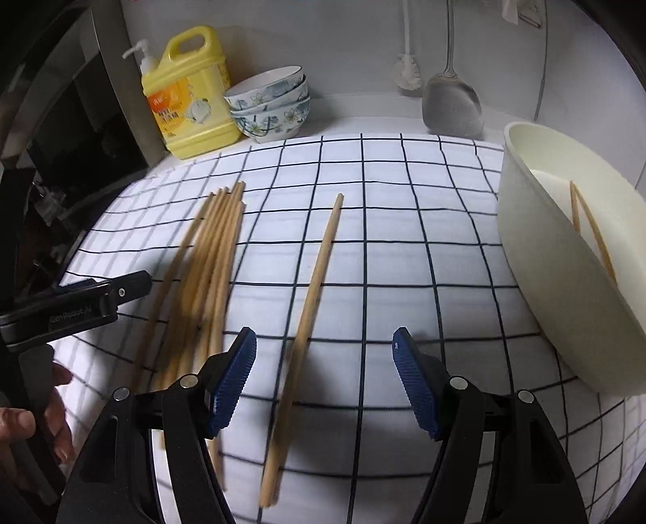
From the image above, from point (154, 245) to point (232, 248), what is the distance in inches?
4.21

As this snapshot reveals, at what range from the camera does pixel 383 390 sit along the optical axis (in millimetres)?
120

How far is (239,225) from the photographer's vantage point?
0.211 metres

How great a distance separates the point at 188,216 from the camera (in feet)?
0.767

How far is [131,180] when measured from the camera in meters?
0.361

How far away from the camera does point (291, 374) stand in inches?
5.14

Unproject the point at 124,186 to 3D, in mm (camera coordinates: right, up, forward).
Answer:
(-410, 181, 362)

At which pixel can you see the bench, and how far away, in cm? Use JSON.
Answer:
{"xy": [403, 225], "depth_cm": 18.7}

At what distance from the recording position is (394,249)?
0.174 metres

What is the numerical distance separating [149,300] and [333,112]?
0.375 meters

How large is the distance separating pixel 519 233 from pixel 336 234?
135 millimetres

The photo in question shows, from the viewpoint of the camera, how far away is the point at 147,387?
0.419ft

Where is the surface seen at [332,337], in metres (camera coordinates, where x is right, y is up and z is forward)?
(0.005, -0.036, 0.142)

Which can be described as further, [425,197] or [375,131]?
[375,131]

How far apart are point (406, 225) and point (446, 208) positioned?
0.153ft

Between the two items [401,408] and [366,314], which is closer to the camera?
[401,408]

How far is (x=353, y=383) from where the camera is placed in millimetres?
124

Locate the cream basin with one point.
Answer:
(565,306)

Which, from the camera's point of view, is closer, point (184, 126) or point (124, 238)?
point (124, 238)
